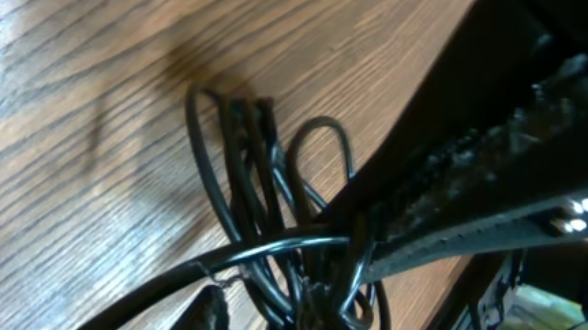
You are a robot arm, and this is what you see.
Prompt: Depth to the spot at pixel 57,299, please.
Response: Somewhere near 178 mm.

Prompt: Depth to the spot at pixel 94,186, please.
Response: Somewhere near 179 mm.

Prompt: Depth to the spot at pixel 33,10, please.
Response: Somewhere near 149 mm.

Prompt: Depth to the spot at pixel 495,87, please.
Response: Somewhere near 98 mm.

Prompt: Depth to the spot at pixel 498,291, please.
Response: Somewhere near 451 mm.

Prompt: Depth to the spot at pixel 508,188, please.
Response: Somewhere near 93 mm.

